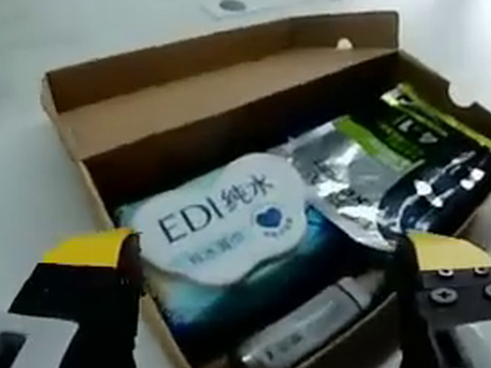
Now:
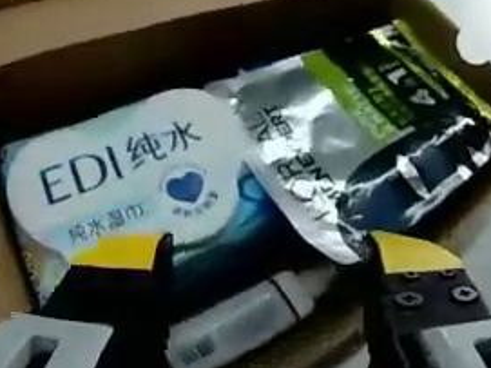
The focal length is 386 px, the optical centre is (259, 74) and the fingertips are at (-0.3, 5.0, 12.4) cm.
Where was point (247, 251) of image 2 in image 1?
[317, 259]
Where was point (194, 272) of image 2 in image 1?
[279, 279]
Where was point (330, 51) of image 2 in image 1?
[354, 115]
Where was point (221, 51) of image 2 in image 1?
[274, 125]
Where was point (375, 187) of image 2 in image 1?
[402, 204]
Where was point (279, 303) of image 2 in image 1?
[346, 300]
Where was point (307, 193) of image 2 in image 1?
[355, 213]
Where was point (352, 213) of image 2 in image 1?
[389, 223]
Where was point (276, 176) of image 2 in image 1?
[330, 205]
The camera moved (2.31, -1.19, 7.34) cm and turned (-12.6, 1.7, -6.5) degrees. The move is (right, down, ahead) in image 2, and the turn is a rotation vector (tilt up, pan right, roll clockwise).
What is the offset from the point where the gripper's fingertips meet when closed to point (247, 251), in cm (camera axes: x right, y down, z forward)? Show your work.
In image 1: (317, 259)
Lens distortion: too large to triangulate
Estimated depth ~ 15.5 cm
Right of the camera ~ -0.5 cm
Down from the camera ~ 7.7 cm
From the fingertips = (right, down, depth) - fingertips = (-0.5, 7.7, 15.5) - (-0.3, 5.0, 12.4) = (-0.2, 2.7, 3.1) cm
Would the fingertips close on that exact spot? no
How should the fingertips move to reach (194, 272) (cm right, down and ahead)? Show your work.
In image 1: (279, 279)
Lens distortion: noticeable, but triangulation still works here
Corrected for the turn = (279, 279) rotated by (12.6, -1.7, 6.5) degrees = (250, 180)
Disparity in y = 180 - 272 = -92 px
Pixels from centre = 180 - 74 = 106 px
Depth = (focal length * move down - pixels from centre * move ahead) / disparity = (386 * (-1.19) - 106 * 7.34) / (-92) = (-459.34 - 778.04) / (-92) = -1237.38 / (-92) = 13.4 cm
Right of the camera ~ -2.5 cm
Down from the camera ~ 7.7 cm
From the fingertips = (right, down, depth) - fingertips = (-2.5, 7.7, 13.4) - (-0.3, 5.0, 12.4) = (-2.2, 2.7, 1.0) cm
Would the fingertips close on that exact spot? no
